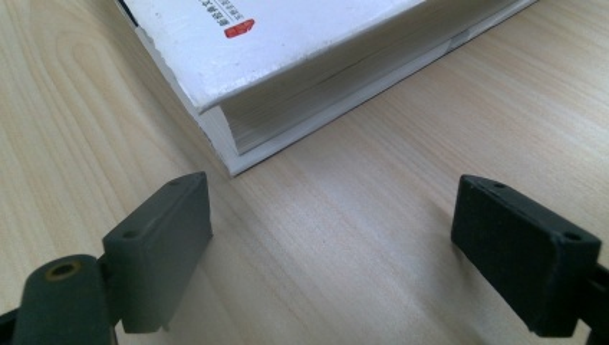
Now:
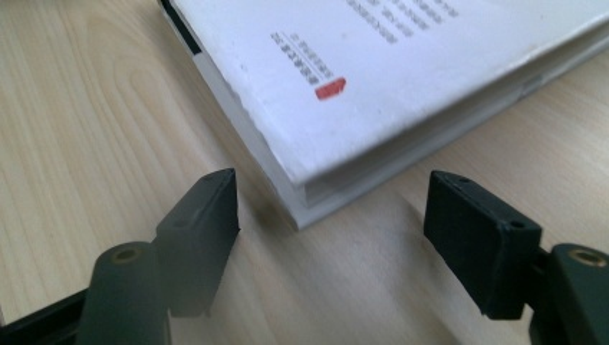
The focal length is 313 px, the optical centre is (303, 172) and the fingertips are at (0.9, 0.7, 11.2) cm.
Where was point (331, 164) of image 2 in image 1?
[232, 90]
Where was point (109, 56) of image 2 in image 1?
[52, 32]
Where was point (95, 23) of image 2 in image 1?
[38, 3]
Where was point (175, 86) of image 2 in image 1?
[117, 57]
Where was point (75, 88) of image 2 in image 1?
[16, 63]
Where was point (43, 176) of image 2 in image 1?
out of view
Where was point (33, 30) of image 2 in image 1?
out of view
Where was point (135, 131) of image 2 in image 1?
[77, 99]
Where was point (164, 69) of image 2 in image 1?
[107, 42]
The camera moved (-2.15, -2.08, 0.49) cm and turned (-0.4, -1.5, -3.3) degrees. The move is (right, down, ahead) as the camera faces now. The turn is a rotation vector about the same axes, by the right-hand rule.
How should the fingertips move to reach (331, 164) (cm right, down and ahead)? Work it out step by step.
In image 1: (232, 90)
Lens distortion: small
Without the rotation = (232, 90) rotated by (0.4, 1.5, 3.3) degrees = (245, 84)
Parallax in x = 245 - 331 = -86 px
Pixels from centre = 245 - 303 = -58 px
Depth = (focal length · move right - pixels from centre · move ahead) / parallax = (313 · (-2.15) - (-58) · 0.49) / (-86) = (-672.95 - (-28.42)) / (-86) = -644.53 / (-86) = 7.5 cm
Right of the camera = (x - centre x) · depth / focal length = (331 - 303) · 7.5 / 313 = 0.7 cm
Down from the camera = (y - centre y) · depth / focal length = (164 - 172) · 7.5 / 313 = -0.2 cm
From the fingertips = (right, down, depth) - fingertips = (0.7, -0.2, 7.5) - (0.9, 0.7, 11.2) = (-0.2, -0.9, -3.7) cm
Between the fingers? no
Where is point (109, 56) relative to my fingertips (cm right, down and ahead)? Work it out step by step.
In image 1: (52, 32)
Lens distortion: small
Without the rotation = (52, 32) rotated by (0.4, 1.5, 3.3) degrees = (73, 18)
Parallax in y = 18 - 56 = -38 px
Pixels from centre = 18 - 172 = -154 px
Depth = (focal length · move down - pixels from centre · move ahead) / parallax = (313 · (-2.08) - (-154) · 0.49) / (-38) = (-651.04 - (-75.46)) / (-38) = -575.58 / (-38) = 15.1 cm
Right of the camera = (x - centre x) · depth / focal length = (109 - 303) · 15.1 / 313 = -9.4 cm
Down from the camera = (y - centre y) · depth / focal length = (56 - 172) · 15.1 / 313 = -5.6 cm
From the fingertips = (right, down, depth) - fingertips = (-9.4, -5.6, 15.1) - (0.9, 0.7, 11.2) = (-10.3, -6.3, 3.9) cm
Between the fingers? no
